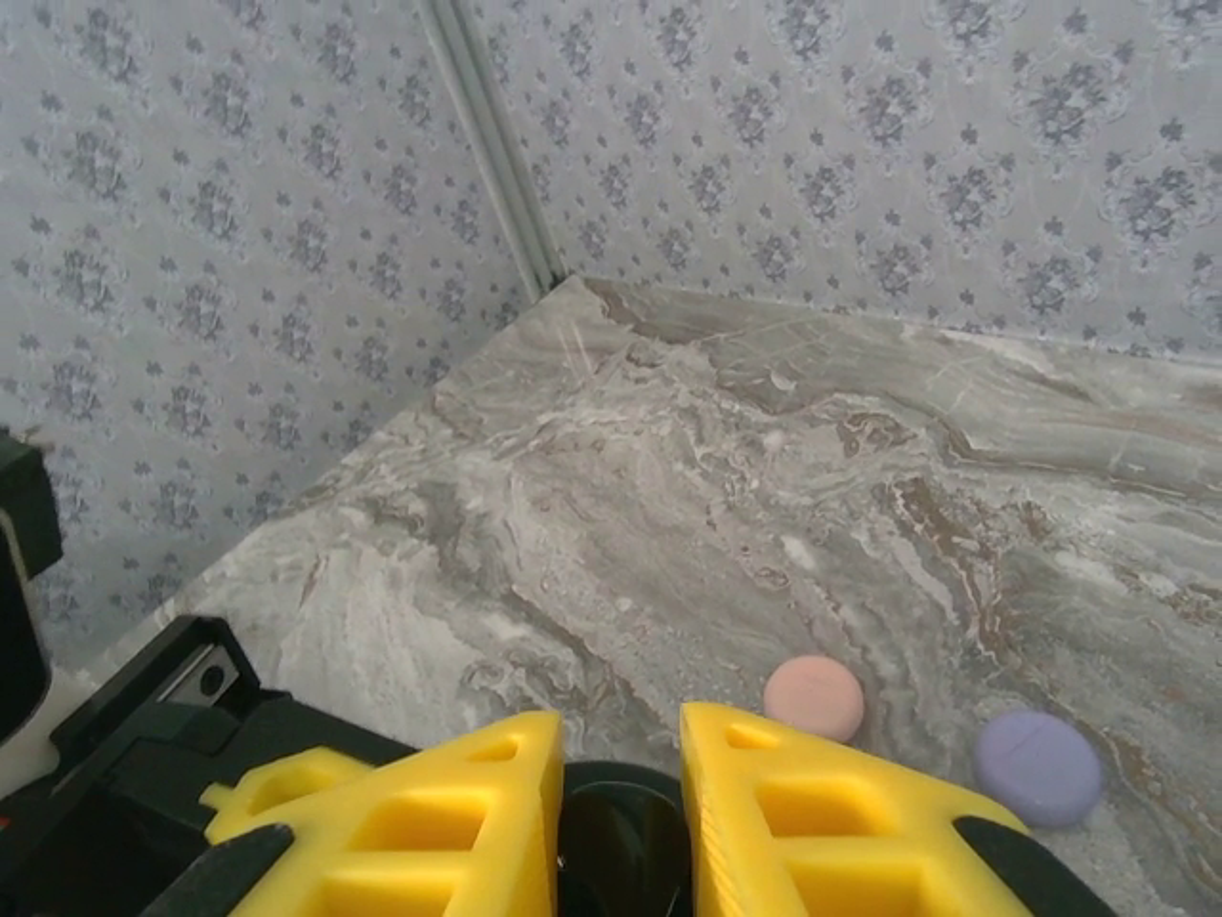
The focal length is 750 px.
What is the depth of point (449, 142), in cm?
78.2
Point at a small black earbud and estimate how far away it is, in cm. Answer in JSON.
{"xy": [621, 849], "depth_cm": 8.6}
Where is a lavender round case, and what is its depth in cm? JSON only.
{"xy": [1035, 770], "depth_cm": 31.8}
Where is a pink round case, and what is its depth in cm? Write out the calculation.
Pixel: (816, 698)
Endpoints: (773, 676), (863, 713)
Size in pixels = √((863 - 773)² + (713 - 676)²) = 97 px
True size ≈ 4.7 cm
Depth = focal length × true size / size in pixels = 750 × 4.7 / 97 = 36.3 cm
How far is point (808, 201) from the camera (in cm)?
62.8
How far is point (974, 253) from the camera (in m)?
0.56
